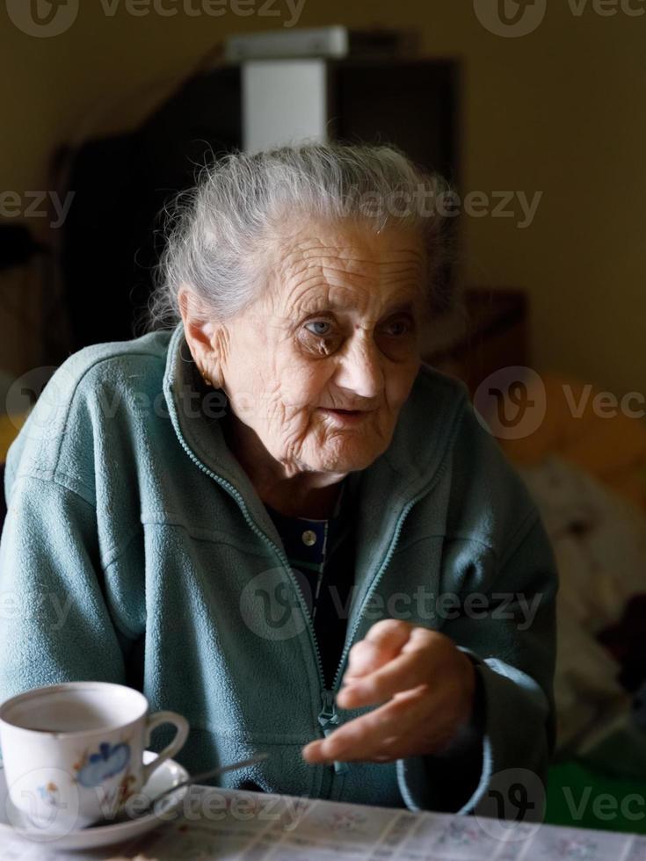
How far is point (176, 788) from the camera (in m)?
0.816
